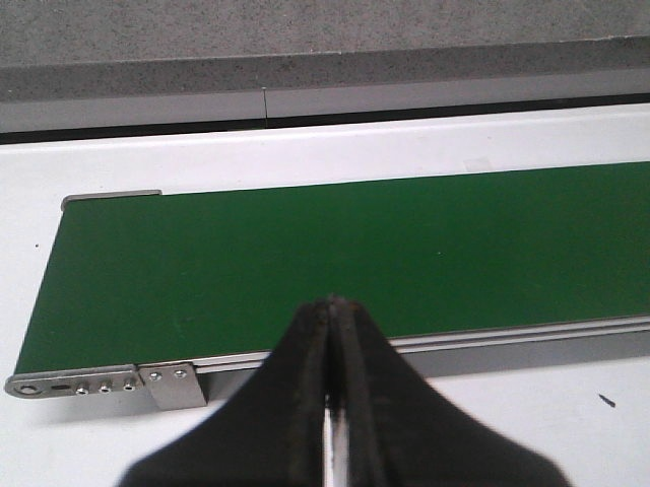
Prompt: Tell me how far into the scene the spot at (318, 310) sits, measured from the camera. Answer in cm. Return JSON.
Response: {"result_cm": 10.8}

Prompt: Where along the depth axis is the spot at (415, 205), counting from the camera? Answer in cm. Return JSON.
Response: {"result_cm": 40.7}

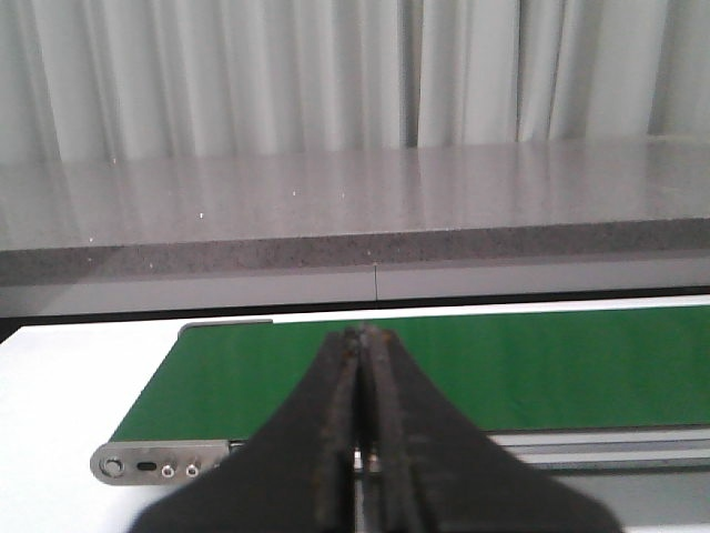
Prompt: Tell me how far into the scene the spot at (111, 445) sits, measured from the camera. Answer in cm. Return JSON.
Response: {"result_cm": 31.4}

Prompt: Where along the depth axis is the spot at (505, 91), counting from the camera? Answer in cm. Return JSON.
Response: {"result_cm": 101.7}

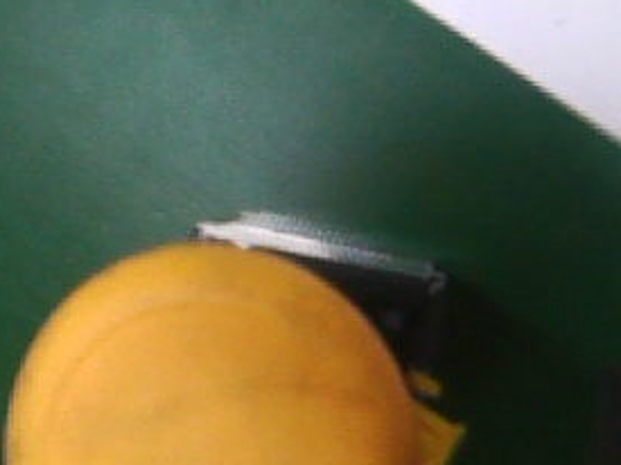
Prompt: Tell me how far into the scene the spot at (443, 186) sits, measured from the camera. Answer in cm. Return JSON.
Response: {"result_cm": 16.4}

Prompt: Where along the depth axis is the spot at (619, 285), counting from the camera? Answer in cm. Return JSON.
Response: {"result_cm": 16.0}

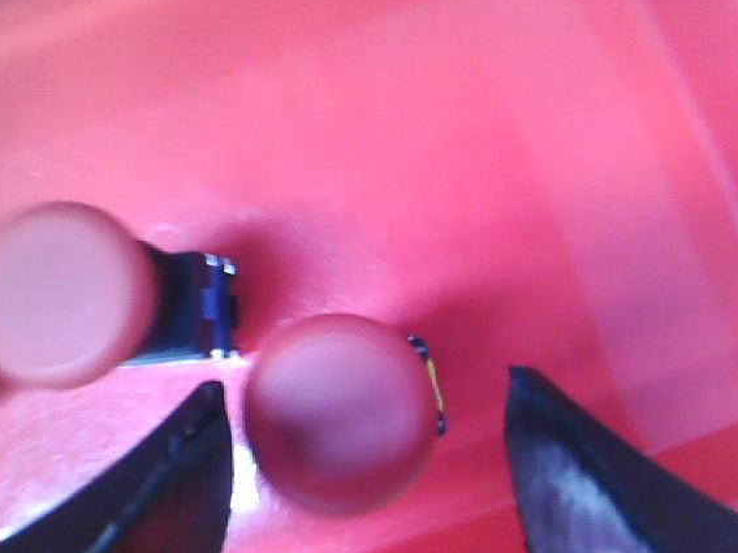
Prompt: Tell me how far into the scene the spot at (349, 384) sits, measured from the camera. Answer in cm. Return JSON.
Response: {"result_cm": 12.1}

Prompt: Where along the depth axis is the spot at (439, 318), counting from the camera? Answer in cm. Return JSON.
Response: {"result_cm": 19.7}

